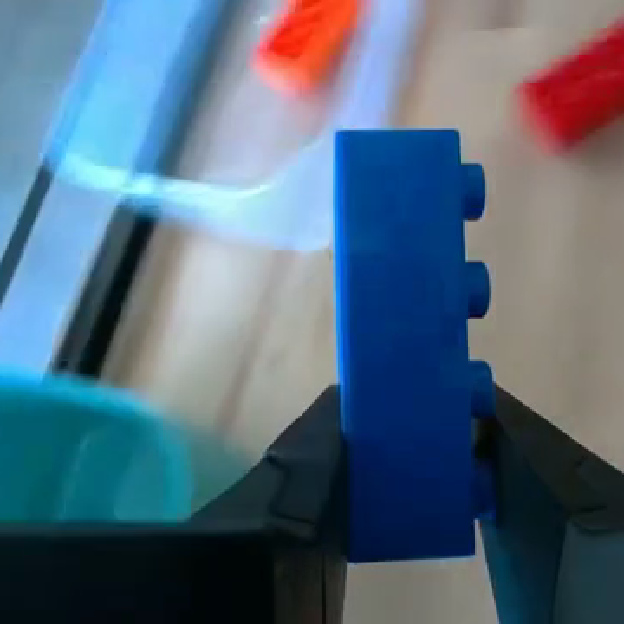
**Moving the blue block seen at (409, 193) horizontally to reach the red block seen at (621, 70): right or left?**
Right

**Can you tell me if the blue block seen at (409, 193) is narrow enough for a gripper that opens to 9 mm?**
No

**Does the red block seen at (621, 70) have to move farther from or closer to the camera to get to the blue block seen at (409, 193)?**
Closer

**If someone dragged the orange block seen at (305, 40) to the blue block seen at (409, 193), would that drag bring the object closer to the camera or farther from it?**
Closer

